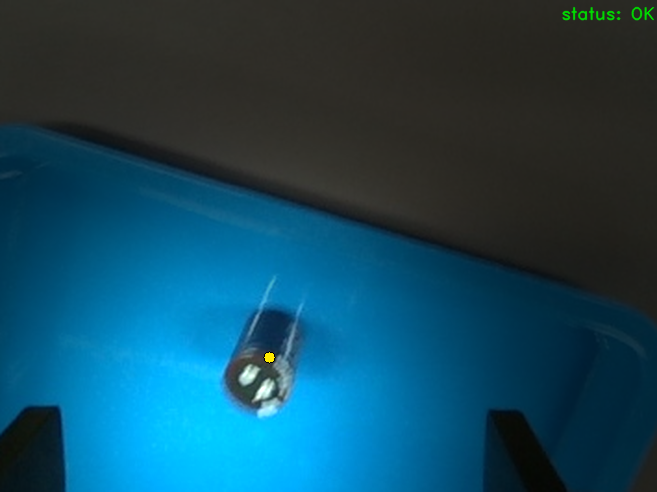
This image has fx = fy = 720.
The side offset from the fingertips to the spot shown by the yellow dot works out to 1.1cm left.
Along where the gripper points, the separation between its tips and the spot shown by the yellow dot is 13.7cm.
